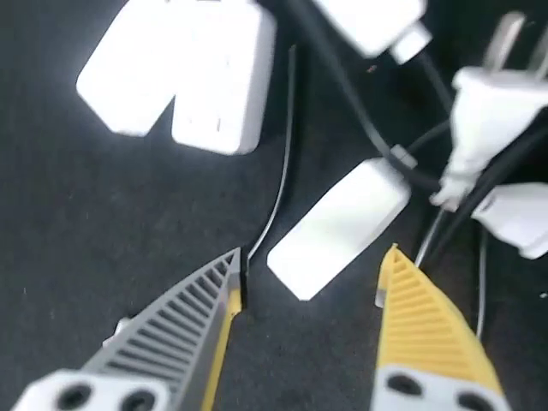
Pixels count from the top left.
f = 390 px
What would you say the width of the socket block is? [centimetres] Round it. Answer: 2 centimetres
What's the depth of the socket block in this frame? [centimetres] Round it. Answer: 12 centimetres
